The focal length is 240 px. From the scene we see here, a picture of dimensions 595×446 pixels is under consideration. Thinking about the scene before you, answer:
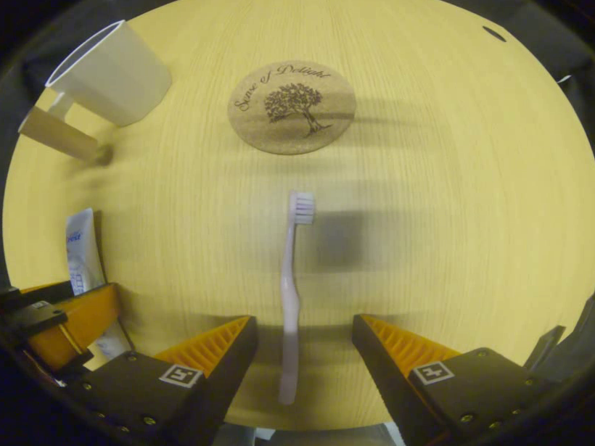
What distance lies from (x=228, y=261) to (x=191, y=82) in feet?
0.52

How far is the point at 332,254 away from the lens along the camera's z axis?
130mm

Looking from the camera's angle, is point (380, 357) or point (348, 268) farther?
point (348, 268)

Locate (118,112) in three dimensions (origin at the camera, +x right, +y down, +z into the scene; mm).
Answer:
(-129, -93, 118)

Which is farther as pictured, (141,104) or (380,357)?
(141,104)

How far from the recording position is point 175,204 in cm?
13.7

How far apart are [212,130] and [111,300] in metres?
0.15

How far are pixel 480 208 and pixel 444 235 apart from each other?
0.04 m

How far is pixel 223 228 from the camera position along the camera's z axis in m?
0.13

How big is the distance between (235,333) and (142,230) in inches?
3.84

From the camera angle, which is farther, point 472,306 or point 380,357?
point 472,306

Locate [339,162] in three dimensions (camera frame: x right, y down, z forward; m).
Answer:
(0.024, -0.041, 0.134)

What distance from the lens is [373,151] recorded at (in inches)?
5.25

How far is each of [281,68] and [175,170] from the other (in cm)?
11.0

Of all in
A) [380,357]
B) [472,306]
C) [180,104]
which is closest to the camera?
[380,357]

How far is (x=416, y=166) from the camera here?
13.1cm

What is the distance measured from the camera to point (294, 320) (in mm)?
125

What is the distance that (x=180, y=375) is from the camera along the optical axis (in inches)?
2.46

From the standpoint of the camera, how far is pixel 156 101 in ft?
0.45

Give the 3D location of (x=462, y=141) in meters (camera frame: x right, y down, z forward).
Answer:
(0.116, -0.067, 0.131)

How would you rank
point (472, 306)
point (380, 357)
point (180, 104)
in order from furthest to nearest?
point (180, 104) > point (472, 306) > point (380, 357)

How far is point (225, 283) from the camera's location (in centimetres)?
13.2

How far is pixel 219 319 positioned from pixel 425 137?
186 mm
